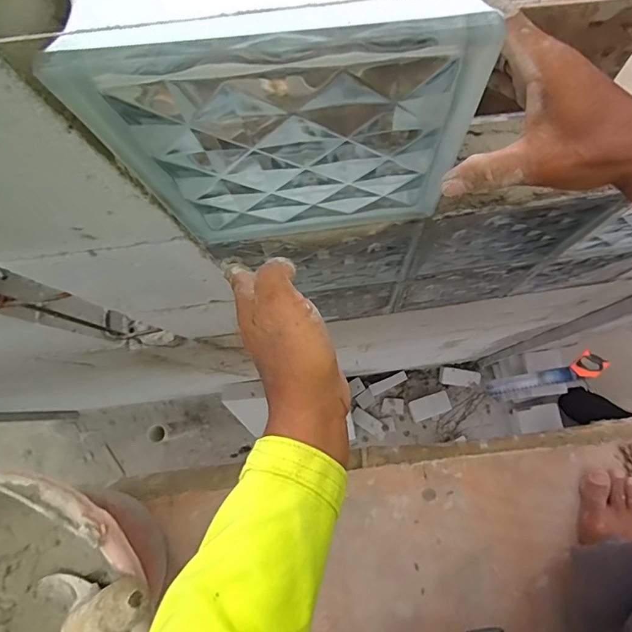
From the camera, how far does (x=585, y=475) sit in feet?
1.52

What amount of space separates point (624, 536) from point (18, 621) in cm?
62.1

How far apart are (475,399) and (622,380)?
28.78 inches

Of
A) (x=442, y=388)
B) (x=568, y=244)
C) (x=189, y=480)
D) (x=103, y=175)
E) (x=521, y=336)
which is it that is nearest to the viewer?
(x=103, y=175)

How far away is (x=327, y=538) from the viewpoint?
23.7cm

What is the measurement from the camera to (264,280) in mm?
271

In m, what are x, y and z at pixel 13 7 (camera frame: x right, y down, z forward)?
(-0.110, -0.115, 0.177)

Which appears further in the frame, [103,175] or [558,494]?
[558,494]

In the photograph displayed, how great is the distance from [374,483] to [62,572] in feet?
1.03

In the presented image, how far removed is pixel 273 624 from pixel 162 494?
387mm

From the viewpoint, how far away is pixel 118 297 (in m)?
0.50

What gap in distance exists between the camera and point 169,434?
214.1 centimetres

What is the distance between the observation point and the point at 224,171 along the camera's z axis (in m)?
0.26

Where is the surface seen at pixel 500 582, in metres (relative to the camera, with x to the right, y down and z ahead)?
(0.211, 0.298, 0.480)

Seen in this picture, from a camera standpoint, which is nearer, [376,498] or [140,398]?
[376,498]

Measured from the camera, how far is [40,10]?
0.19m

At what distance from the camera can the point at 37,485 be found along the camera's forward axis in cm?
39.9

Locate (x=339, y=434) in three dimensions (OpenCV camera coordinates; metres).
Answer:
(0.016, 0.068, 0.254)

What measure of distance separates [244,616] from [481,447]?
0.40 metres

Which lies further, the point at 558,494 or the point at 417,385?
the point at 417,385

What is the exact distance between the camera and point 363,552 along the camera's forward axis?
0.51 meters

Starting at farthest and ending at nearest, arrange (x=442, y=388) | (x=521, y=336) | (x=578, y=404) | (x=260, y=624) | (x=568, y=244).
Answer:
1. (x=442, y=388)
2. (x=578, y=404)
3. (x=521, y=336)
4. (x=568, y=244)
5. (x=260, y=624)
